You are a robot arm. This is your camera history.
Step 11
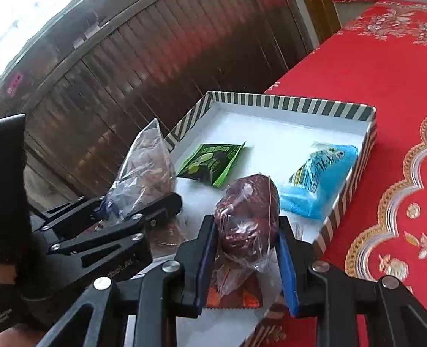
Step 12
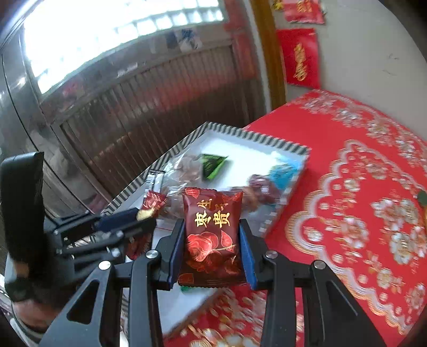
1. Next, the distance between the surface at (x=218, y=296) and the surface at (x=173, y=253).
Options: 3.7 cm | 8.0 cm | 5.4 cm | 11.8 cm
11.8 cm
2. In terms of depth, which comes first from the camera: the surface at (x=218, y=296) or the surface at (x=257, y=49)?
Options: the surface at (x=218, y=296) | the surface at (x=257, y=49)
the surface at (x=218, y=296)
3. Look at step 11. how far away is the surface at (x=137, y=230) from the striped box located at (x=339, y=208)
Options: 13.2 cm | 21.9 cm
13.2 cm
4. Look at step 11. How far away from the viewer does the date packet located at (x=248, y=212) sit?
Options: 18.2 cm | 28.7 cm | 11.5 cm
11.5 cm
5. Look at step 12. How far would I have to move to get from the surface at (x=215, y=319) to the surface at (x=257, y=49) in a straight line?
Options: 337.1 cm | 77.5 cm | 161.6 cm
77.5 cm
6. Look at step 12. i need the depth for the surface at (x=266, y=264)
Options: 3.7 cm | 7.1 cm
7.1 cm
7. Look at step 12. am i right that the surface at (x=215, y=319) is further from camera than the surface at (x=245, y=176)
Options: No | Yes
No
